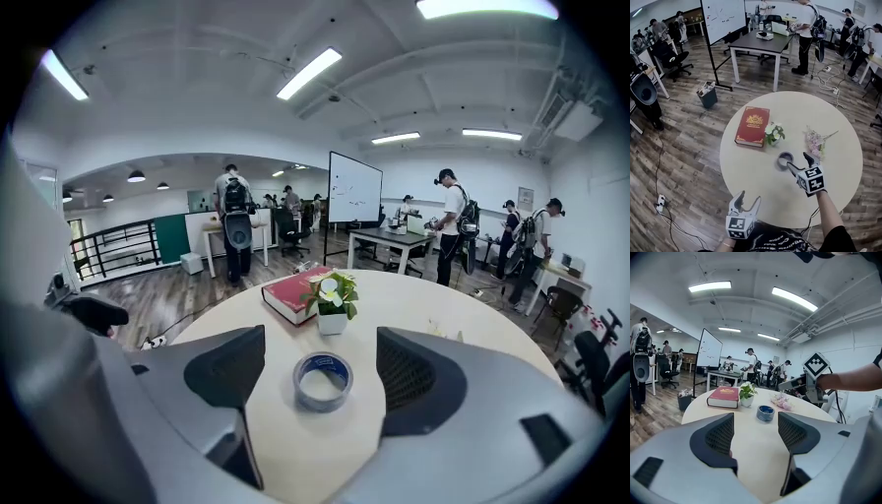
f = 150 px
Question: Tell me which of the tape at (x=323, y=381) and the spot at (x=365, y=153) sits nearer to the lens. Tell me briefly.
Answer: The tape at (x=323, y=381) is nearer the lens.

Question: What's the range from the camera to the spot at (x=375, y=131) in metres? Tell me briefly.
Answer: About 3.33 m from the camera.

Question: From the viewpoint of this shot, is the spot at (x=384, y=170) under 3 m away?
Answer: No

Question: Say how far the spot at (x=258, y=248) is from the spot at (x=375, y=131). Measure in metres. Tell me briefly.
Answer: Just about 4.51 m.

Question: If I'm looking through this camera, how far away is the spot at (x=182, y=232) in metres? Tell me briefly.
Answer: About 2.29 m.

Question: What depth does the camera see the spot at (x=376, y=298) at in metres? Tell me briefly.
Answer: The spot at (x=376, y=298) sits about 0.48 m away.

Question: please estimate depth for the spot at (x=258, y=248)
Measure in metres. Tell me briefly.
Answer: Roughly 3.46 m from the viewpoint.

